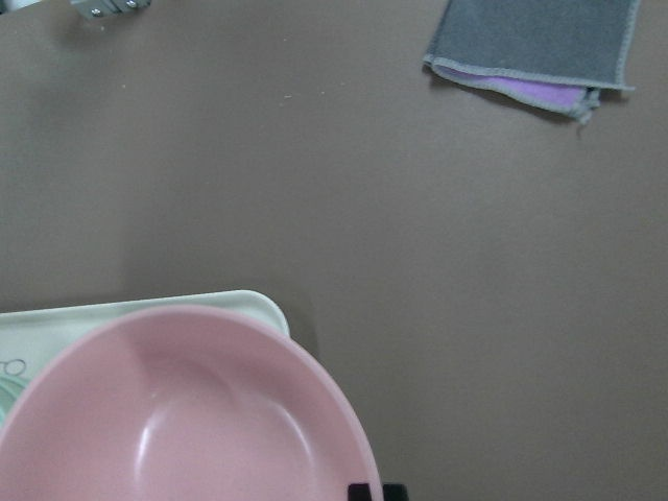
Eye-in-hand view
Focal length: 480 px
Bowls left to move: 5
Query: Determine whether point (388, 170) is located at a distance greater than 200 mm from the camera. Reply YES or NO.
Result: YES
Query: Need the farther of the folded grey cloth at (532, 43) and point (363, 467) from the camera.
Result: folded grey cloth at (532, 43)
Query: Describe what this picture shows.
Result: A pink bowl sits over a pale tray on a plain brownish-grey surface, with a folded grey and purple cloth near the top right and part of a metallic object at the top left edge.
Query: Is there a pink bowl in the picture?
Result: Yes, there is a pink bowl in the picture.
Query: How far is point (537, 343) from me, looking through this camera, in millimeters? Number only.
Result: 311
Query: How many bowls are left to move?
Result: 5 bowls
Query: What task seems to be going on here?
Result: The gripper seems to be handling the pink bowl, perhaps picking it up or placing it on the tray.
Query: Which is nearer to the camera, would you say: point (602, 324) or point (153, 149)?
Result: point (602, 324)
